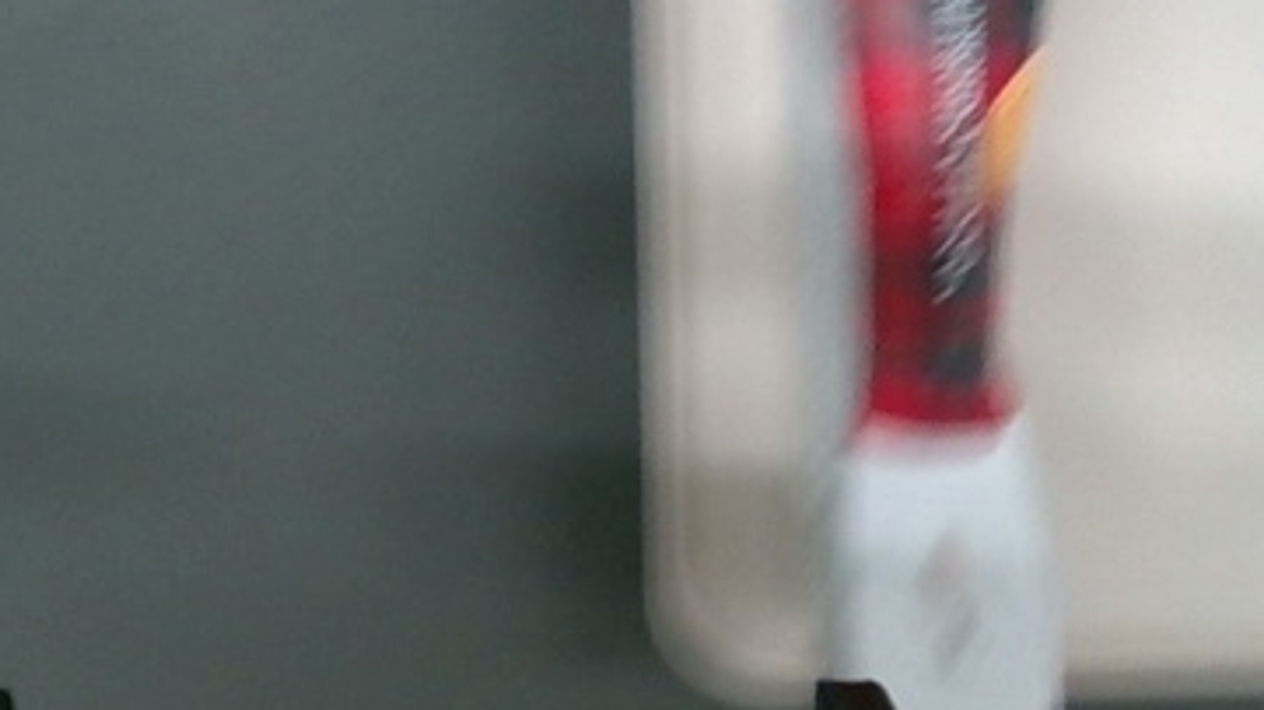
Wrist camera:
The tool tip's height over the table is 20 centimeters.
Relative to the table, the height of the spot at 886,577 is 9 centimeters.
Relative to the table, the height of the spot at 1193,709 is 0 centimeters.
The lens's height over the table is 35 centimeters.
